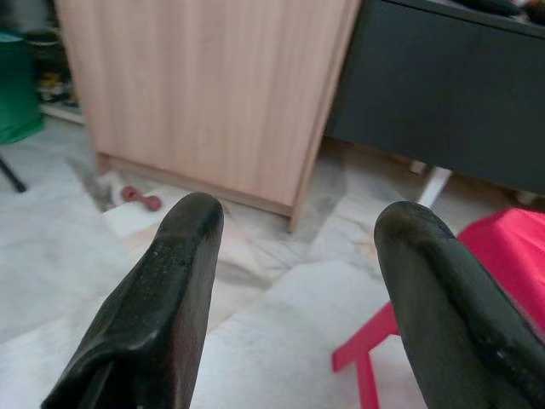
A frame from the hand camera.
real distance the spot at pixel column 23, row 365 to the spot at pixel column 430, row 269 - 28.5 in
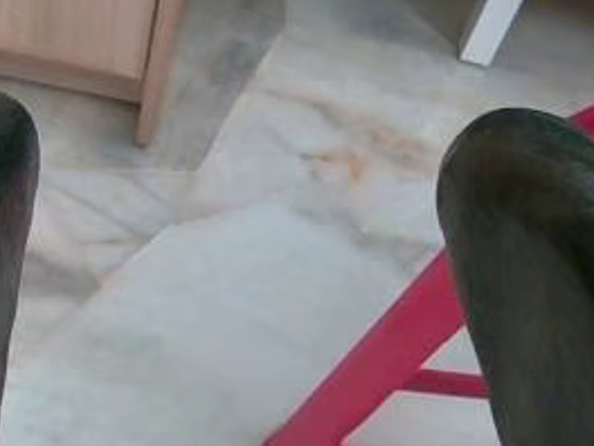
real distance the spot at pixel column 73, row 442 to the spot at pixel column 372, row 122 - 19.2 in
